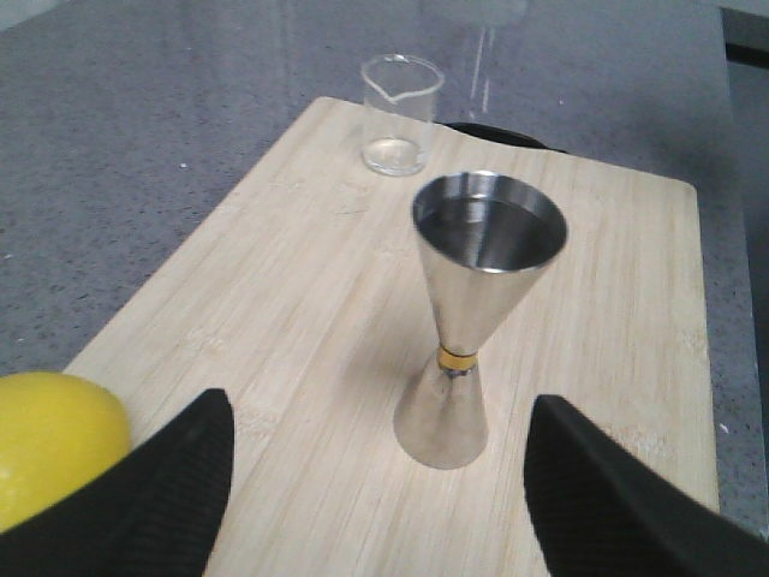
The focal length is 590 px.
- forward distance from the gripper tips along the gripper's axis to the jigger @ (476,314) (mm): 69
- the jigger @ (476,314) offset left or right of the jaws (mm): right 30
